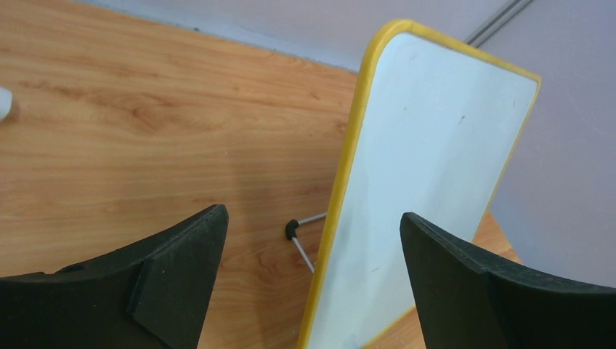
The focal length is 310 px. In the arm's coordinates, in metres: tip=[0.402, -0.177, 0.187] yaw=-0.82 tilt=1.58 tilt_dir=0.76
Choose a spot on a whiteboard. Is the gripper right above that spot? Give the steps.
Whiteboard: at (443, 101)
Spot straight below the gripper: (203, 312)
Gap right in the picture ~ 0.075 m
Gap up in the picture ~ 0.095 m
Picture right, in the arm's axes = (cos(yaw), sin(yaw)) = (cos(-0.82), sin(-0.82)) = (0.682, -0.731)
Picture up, in the arm's axes = (-sin(yaw), cos(yaw)) = (0.731, 0.682)
Move = gap right * picture right + gap up * picture up = 0.075 * (0.682, -0.731) + 0.095 * (0.731, 0.682) = (0.121, 0.010) m
Target = tip + move = (0.402, -0.177) + (0.121, 0.010) = (0.523, -0.167) m
Length of the move = sqrt(0.121**2 + 0.010**2) = 0.121 m
Lined up (within 0.02 m)? 0.121 >= 0.02, so no
